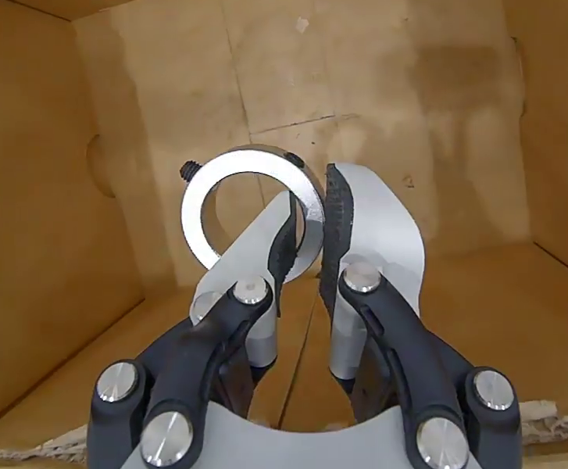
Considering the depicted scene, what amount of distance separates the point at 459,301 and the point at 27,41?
1.007 feet

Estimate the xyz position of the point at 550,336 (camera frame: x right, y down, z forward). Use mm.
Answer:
(117, 47, 157)

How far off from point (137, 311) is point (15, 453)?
0.126 meters

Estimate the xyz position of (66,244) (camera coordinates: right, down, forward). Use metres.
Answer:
(-0.139, 0.006, 0.254)

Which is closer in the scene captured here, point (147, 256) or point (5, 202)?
point (5, 202)

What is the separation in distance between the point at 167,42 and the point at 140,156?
85mm

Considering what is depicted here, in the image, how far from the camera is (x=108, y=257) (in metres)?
0.285

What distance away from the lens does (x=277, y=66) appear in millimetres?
242

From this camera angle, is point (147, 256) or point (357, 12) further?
point (147, 256)

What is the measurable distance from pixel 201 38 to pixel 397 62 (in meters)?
0.134

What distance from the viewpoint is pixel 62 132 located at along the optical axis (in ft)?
0.845

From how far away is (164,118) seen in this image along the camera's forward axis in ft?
0.887

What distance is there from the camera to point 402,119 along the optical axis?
234mm

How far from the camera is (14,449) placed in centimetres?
17.8

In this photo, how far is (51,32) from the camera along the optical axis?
0.819 ft

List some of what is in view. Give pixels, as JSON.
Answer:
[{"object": "ring", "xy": [196, 209]}]

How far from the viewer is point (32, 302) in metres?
0.228
